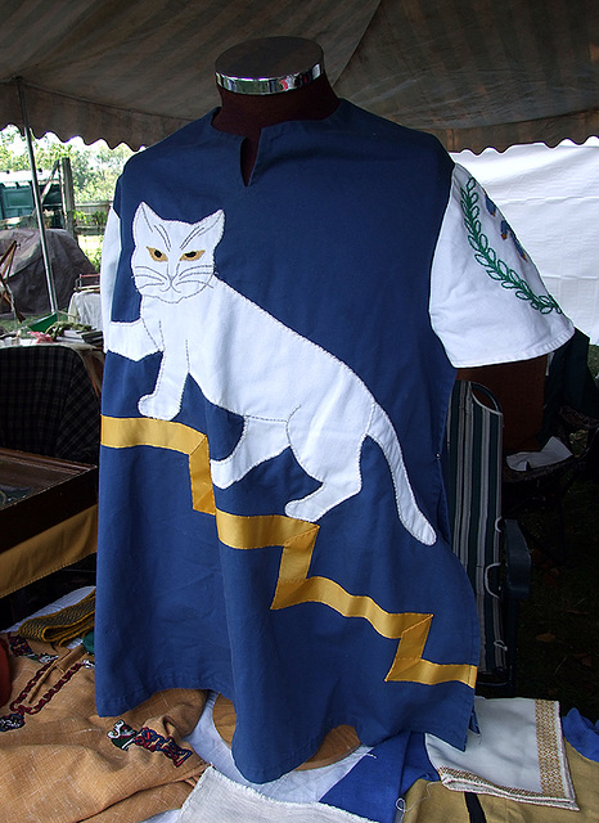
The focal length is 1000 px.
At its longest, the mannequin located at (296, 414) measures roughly 0.96 m.
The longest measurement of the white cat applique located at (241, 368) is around 0.56 m.
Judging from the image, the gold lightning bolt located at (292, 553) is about 0.62 m long.
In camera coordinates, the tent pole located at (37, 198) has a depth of 3.66 m.
